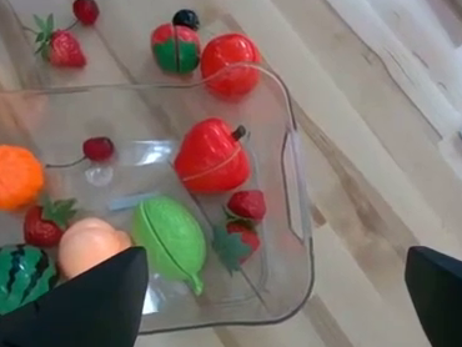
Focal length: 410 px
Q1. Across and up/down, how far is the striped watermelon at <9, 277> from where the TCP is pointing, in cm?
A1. 17.0 left; 8.9 down

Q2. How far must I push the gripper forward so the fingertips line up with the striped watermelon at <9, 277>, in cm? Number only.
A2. 13.4

